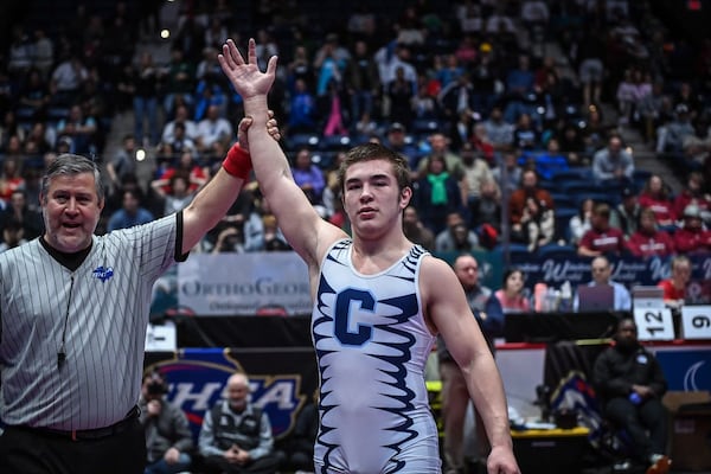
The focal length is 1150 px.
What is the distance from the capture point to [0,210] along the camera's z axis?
13.5 meters

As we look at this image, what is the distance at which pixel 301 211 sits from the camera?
494 centimetres

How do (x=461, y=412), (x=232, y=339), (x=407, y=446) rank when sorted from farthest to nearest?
(x=232, y=339) → (x=461, y=412) → (x=407, y=446)

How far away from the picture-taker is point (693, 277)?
528 inches

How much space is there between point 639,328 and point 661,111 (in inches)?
383

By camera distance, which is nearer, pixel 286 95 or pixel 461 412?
pixel 461 412

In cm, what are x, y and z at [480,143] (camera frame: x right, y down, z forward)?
(197, -147, 1816)

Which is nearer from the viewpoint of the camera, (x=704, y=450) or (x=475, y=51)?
(x=704, y=450)

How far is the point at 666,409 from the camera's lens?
11.7 meters

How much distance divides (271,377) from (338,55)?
36.3ft

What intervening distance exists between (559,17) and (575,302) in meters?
12.8

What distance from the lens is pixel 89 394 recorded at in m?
4.67

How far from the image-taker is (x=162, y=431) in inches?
424

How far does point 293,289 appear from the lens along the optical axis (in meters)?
13.3

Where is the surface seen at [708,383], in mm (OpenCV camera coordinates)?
(3737, 1552, 12188)

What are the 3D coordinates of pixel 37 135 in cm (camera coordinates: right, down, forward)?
(-513, -163, 1853)

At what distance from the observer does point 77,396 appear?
4.66 metres

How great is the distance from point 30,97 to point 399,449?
1844cm

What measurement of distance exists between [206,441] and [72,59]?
12.9 meters

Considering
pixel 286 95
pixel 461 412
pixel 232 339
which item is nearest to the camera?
pixel 461 412

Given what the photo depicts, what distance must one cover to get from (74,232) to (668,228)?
10.6 meters

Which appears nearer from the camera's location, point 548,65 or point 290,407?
point 290,407

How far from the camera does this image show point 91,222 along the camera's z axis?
15.9 feet
